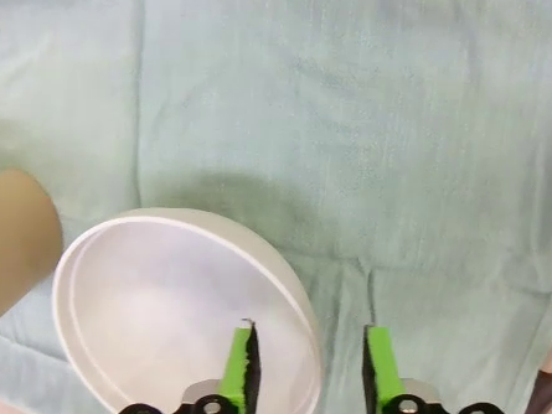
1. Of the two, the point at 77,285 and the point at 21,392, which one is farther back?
point at 21,392
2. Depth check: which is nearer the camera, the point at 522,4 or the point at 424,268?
point at 522,4
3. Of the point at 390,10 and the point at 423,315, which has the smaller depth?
point at 390,10
